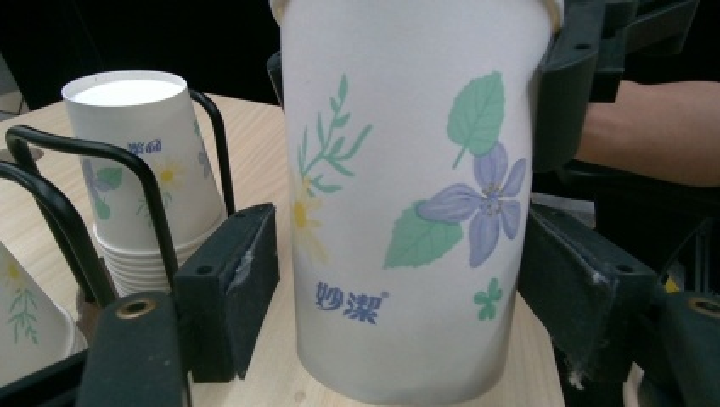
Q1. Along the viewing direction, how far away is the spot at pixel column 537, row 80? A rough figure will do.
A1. Close to 8 centimetres.

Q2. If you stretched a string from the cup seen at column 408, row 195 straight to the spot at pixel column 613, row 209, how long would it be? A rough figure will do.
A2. I'd say 42 centimetres.

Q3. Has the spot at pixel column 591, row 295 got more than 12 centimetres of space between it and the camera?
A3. No

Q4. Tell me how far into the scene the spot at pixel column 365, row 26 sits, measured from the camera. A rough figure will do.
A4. It's roughly 7 centimetres from the lens.

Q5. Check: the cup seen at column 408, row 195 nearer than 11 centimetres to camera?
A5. Yes

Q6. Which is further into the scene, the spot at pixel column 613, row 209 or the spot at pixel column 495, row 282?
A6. The spot at pixel column 613, row 209 is deeper.

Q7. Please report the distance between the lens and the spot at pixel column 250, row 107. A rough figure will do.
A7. 54 centimetres.

